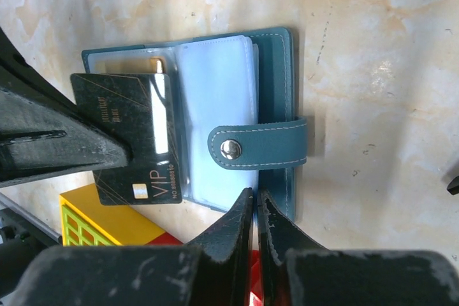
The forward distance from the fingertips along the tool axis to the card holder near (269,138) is 0.5 cm.
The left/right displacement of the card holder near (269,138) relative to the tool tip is 0.7 cm to the right.
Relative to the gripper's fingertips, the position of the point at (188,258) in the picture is lower.
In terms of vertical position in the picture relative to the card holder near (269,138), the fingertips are further down.
